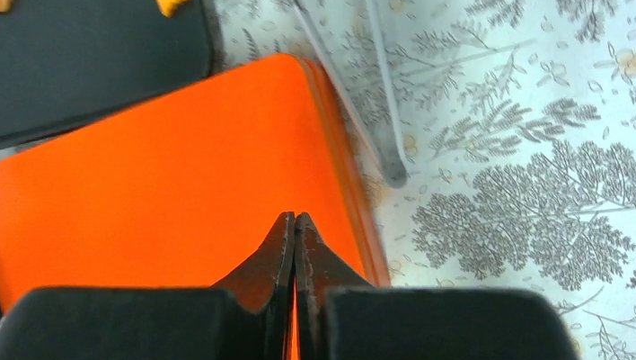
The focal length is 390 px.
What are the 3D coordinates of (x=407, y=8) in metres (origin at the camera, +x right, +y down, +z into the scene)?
(0.062, -0.120, 0.272)

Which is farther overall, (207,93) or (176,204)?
(176,204)

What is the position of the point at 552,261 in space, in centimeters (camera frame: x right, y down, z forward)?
(16.8, 5.8, 28.7)

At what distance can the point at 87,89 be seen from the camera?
0.335m

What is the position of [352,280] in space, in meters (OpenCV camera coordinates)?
(0.007, 0.021, 0.084)

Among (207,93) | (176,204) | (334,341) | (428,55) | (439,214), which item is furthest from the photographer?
(439,214)

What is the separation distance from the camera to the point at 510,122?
27.4 cm

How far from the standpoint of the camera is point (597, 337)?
11.47 inches

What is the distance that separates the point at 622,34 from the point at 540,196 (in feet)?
0.370

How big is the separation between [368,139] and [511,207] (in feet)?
0.371

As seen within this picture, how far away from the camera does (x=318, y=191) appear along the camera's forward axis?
0.231 metres

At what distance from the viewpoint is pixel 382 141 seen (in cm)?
29.4

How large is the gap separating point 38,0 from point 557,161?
44.2 centimetres

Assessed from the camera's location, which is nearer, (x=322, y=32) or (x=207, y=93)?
(x=207, y=93)

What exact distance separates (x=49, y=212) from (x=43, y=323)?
0.304 meters

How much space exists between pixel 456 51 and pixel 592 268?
18.0 centimetres

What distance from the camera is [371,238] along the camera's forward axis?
27.5 cm

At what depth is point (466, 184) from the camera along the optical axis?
0.288m

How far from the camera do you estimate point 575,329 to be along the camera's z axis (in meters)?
0.294

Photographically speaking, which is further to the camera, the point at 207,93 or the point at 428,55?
the point at 428,55

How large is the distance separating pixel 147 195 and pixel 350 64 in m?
0.172

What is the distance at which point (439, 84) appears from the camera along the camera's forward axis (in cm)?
27.8

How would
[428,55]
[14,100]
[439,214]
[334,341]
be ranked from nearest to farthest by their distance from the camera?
[334,341]
[428,55]
[439,214]
[14,100]
